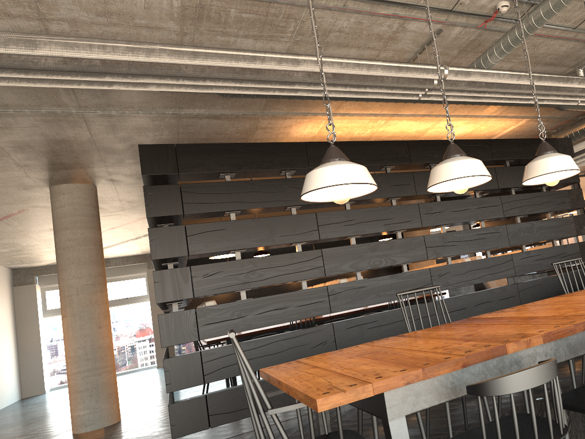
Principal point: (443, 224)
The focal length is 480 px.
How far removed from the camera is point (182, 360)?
4172 millimetres

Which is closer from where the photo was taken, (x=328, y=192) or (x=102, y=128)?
(x=328, y=192)

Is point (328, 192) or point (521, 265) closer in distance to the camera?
point (328, 192)

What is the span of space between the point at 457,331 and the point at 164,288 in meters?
3.04

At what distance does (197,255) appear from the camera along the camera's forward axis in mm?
4416

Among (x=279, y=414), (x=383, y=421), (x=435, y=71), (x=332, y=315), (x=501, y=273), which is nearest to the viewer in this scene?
(x=383, y=421)

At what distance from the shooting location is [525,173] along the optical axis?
286 centimetres

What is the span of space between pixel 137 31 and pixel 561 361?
3445 mm

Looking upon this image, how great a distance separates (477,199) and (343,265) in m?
1.94

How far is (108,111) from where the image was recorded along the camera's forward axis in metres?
4.31

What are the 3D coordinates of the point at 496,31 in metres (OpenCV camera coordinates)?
(0.46, -1.69, 4.16)

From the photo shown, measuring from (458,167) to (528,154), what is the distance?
4377mm

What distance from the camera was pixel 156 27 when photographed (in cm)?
325

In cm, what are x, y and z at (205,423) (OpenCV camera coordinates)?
(-208, 175, 417)

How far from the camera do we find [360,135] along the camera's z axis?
6.30 metres

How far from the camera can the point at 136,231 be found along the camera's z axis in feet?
32.3

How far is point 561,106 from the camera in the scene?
18.3ft

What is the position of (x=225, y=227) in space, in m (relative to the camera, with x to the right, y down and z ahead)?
(-2.07, 0.03, 4.53)

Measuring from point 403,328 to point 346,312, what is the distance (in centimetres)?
66

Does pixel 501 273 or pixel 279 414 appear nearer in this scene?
pixel 279 414

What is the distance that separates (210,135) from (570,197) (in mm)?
4735

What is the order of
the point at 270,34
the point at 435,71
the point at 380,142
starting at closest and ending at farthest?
the point at 270,34, the point at 435,71, the point at 380,142

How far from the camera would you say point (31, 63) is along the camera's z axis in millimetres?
2739
